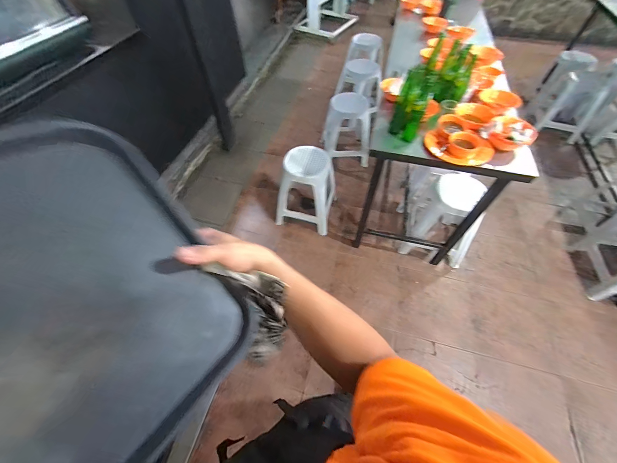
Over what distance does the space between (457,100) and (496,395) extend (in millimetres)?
1385

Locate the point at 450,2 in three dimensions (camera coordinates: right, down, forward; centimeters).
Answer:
(102.2, -164.6, 186.5)

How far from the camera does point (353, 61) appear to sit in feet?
8.150

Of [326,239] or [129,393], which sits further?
[326,239]

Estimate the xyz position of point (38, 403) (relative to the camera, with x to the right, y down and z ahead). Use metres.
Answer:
(-0.243, 0.155, 0.233)

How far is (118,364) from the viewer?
278mm

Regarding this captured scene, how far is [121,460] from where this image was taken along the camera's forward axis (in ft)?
0.842

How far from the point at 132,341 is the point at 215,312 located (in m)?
0.093

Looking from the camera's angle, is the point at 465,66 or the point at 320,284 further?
the point at 320,284

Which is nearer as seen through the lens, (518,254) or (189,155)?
(518,254)

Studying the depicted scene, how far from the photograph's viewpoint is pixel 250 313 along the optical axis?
0.357 m

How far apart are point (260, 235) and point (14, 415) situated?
1513 millimetres

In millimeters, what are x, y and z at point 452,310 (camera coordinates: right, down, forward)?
(829, 452, 1489)

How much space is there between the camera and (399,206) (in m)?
1.894

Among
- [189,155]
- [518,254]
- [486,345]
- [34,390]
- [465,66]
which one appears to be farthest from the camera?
[189,155]

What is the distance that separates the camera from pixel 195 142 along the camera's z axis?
2.239 metres

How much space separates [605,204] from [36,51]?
351.2cm

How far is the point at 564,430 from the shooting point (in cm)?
115.7

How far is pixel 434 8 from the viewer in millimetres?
2012

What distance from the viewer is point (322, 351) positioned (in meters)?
0.361

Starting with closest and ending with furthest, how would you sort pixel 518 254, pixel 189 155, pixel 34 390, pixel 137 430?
1. pixel 34 390
2. pixel 137 430
3. pixel 518 254
4. pixel 189 155

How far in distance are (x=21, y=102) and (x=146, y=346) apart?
1.658 meters

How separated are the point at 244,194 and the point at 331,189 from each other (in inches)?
30.80
